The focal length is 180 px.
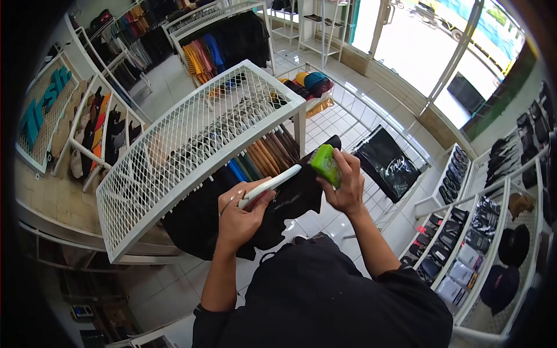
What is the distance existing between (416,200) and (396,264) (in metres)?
1.45

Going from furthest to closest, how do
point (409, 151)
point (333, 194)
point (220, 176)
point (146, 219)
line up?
point (409, 151) → point (220, 176) → point (146, 219) → point (333, 194)

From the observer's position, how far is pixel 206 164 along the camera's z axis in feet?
1.56

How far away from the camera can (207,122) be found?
54.9 cm

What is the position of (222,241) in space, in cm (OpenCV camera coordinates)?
(-11.6, 12.0, 28.2)

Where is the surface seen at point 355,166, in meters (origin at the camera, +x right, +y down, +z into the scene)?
(0.132, -0.013, 0.336)

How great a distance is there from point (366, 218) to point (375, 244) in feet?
0.21

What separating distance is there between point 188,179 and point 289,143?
447mm

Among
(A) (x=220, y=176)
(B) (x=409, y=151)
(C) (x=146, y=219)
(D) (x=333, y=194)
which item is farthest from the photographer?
(B) (x=409, y=151)

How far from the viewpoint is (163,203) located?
0.44 metres

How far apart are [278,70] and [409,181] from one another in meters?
2.13

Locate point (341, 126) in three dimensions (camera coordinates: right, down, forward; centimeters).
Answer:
(38.1, -33.4, 122.4)

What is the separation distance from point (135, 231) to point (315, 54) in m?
2.99

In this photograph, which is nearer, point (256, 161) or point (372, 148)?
point (256, 161)

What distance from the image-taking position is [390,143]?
1013 mm

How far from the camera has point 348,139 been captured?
3.835 ft

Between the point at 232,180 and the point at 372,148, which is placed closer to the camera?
the point at 232,180

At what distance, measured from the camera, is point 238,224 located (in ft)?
0.92

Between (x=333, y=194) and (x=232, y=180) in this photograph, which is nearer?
(x=333, y=194)

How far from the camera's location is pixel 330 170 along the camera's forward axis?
1.052 ft

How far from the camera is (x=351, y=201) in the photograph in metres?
0.35

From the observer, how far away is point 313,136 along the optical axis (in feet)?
3.96

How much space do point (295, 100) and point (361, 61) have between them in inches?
78.05
